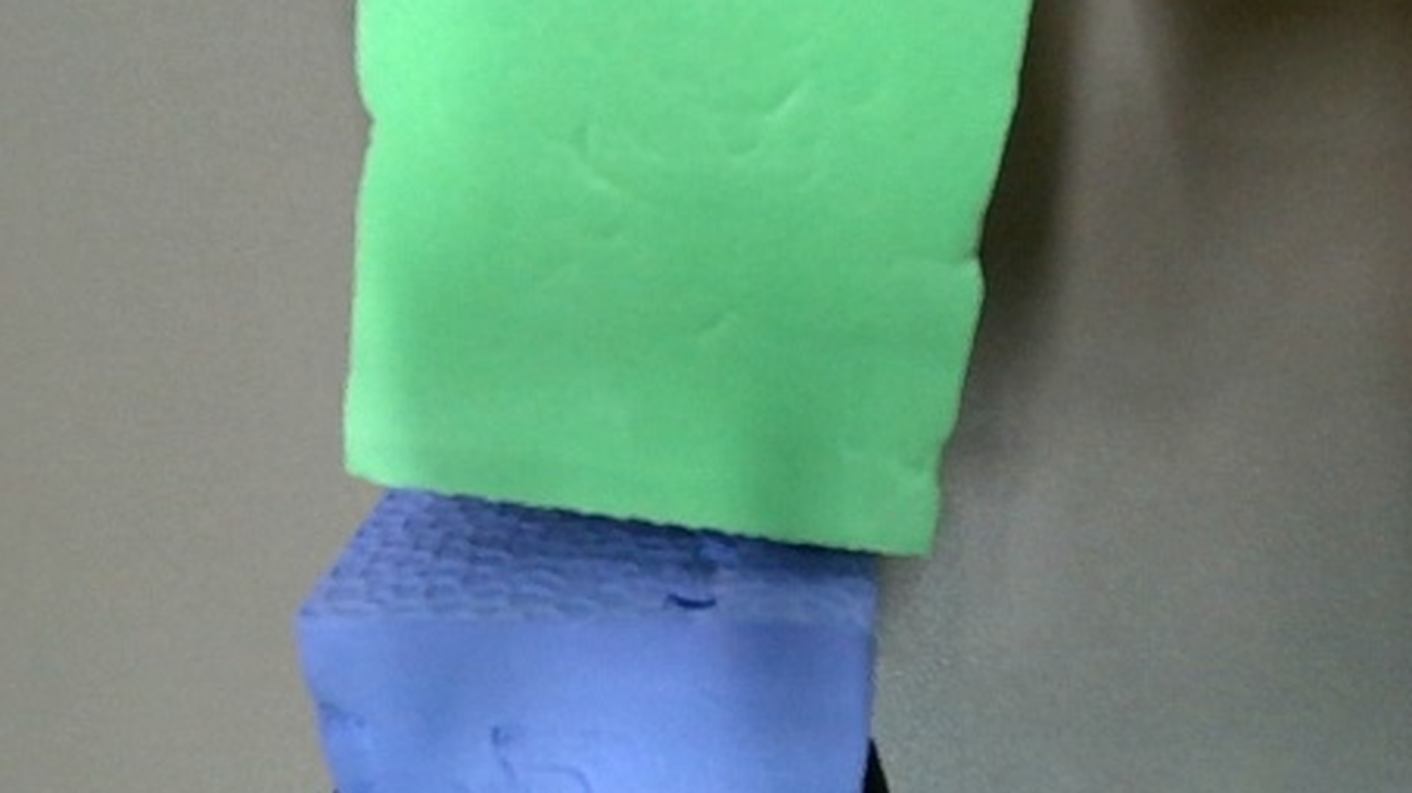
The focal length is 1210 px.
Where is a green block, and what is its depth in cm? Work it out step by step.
Position in the image: (692, 138)
Endpoints: (365, 175), (975, 239)
Size in pixels = sqrt((975 - 365)^2 + (239 - 175)^2) = 613 px
Actual size ≈ 5.7 cm
Distance = focal length * actual size / size in pixels = 1210 * 5.7 / 613 = 11.3 cm
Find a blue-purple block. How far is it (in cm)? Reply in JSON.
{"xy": [595, 723], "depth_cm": 11.8}
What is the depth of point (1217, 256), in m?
0.163
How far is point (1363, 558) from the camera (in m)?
0.175
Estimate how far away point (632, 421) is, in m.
0.119
